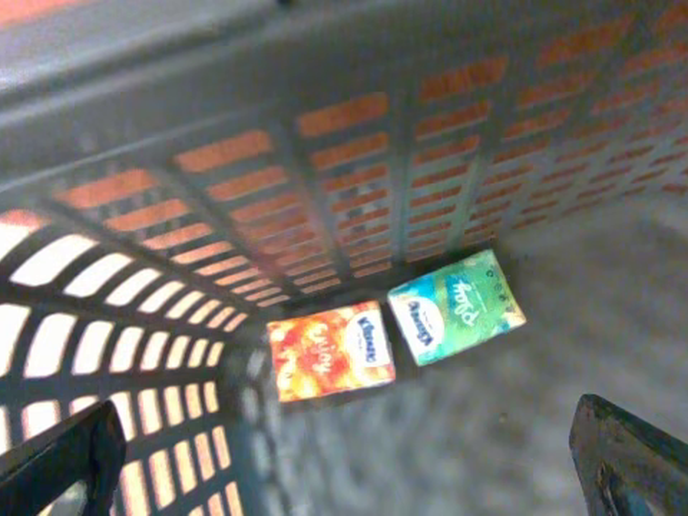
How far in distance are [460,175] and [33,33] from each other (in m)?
0.157

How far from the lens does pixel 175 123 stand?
119mm

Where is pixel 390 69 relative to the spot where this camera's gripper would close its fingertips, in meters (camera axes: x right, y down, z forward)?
(0.011, -0.083, 0.026)

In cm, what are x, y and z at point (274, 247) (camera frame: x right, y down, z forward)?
(-3.3, -0.5, 22.3)

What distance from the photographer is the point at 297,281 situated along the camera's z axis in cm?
28.6

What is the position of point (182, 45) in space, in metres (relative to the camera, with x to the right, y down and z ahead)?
(-0.034, -0.045, 0.099)

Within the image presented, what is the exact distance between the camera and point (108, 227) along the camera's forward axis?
6.21 inches

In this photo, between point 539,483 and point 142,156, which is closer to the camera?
point 142,156

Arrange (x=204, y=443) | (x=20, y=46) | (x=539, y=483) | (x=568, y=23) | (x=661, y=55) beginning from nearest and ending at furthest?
(x=20, y=46) → (x=568, y=23) → (x=661, y=55) → (x=204, y=443) → (x=539, y=483)

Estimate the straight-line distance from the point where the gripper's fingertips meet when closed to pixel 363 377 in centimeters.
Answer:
20.3

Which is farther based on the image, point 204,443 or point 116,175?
point 204,443

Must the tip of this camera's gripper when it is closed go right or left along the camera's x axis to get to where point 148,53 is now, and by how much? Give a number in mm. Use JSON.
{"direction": "left", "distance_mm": 42}

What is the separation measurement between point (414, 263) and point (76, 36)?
0.805 feet

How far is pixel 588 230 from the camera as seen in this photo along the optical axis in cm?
32.4

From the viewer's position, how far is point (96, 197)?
0.139m

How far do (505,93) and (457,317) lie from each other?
0.172 metres

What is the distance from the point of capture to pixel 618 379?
0.306 metres

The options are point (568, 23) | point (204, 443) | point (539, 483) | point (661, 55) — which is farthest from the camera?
point (539, 483)

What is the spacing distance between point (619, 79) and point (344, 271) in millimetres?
179

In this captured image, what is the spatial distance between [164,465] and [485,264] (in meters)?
0.219

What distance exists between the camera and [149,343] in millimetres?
236

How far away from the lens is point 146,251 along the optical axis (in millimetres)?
184

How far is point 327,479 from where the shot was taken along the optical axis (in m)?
0.309

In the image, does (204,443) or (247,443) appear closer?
(204,443)

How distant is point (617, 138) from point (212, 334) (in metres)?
0.247

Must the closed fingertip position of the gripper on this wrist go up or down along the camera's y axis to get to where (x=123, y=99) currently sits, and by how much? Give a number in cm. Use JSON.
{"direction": "up", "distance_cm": 7.0}

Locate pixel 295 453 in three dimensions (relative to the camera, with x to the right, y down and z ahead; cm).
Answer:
(-3.2, 13.2, 31.4)
